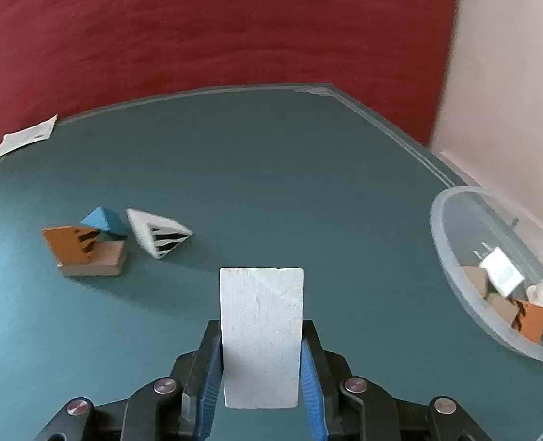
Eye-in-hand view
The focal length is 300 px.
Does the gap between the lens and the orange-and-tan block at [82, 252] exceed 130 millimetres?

yes

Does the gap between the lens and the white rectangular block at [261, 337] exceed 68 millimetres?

yes

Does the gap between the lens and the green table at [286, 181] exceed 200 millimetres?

yes

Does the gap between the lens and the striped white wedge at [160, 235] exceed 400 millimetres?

no

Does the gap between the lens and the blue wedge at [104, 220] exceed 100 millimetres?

yes

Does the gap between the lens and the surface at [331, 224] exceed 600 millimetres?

no

